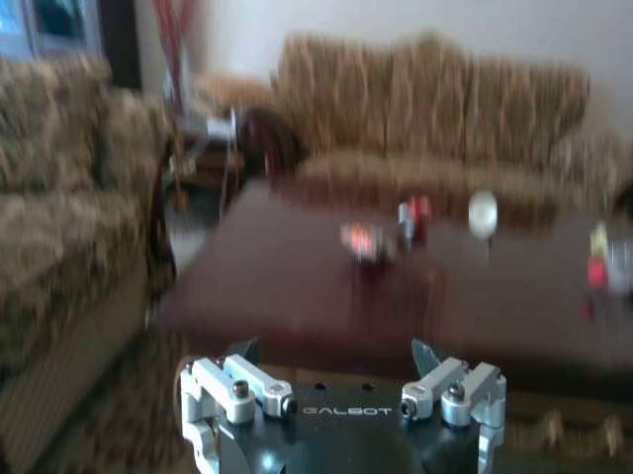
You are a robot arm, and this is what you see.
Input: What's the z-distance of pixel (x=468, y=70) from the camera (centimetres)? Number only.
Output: 214.6
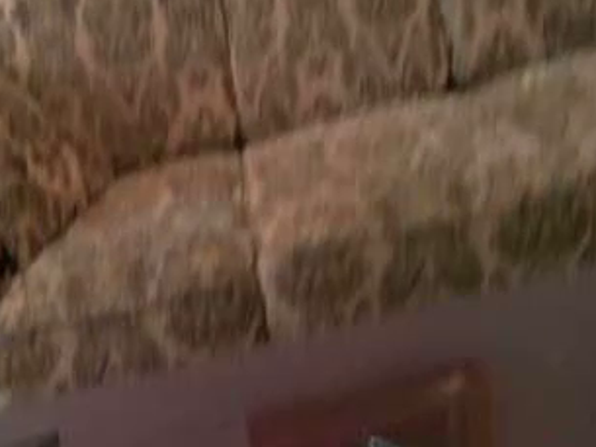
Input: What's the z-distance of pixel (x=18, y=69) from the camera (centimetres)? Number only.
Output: 155.4
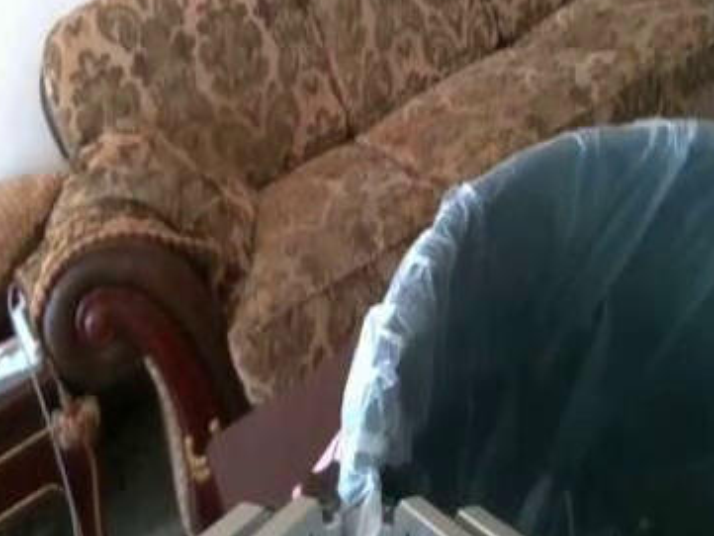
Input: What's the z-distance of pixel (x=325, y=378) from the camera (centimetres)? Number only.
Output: 91.6
